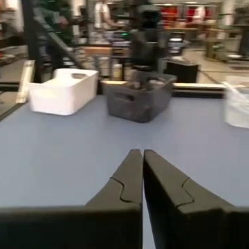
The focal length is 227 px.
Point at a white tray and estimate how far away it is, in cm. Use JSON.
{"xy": [61, 91], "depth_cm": 55.4}
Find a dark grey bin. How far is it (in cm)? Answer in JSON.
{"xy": [139, 100], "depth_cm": 51.7}
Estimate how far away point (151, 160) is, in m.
0.091
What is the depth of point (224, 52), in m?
4.747
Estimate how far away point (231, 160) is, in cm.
40.6
